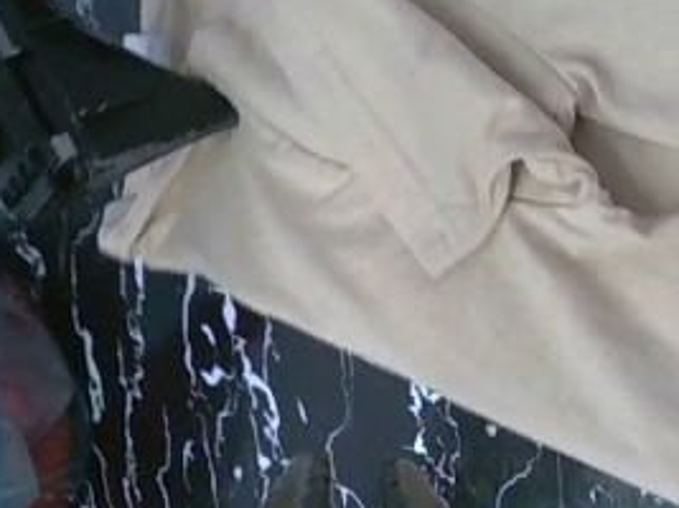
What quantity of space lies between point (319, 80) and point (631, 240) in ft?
0.476

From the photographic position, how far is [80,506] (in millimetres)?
582

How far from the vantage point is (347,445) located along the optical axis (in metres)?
0.420

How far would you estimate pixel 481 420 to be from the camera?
368 mm

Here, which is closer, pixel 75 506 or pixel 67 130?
pixel 67 130

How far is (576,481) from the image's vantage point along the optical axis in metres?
0.341

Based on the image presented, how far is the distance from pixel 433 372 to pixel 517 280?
52mm

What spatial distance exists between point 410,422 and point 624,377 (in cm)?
10.1

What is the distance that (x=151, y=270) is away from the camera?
0.508 m

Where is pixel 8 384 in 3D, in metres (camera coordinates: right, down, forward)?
(-0.176, 0.070, 0.530)

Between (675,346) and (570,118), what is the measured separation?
0.082m

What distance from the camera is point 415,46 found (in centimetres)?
36.2

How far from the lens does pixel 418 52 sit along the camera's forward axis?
362 mm

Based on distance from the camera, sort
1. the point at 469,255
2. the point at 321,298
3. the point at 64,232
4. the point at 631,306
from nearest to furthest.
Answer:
the point at 631,306, the point at 469,255, the point at 321,298, the point at 64,232

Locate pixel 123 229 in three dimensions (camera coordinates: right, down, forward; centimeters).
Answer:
(-10.5, -1.1, 49.3)

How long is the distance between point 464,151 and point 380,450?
0.434ft

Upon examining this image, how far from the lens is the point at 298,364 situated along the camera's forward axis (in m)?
0.436

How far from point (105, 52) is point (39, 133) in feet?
0.188

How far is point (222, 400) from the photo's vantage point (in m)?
0.477

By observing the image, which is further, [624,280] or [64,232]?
[64,232]

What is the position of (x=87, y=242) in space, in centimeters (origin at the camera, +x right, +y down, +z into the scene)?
(-13.6, -0.5, 54.6)

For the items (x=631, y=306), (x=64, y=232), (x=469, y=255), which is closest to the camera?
(x=631, y=306)

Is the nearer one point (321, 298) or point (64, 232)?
point (321, 298)
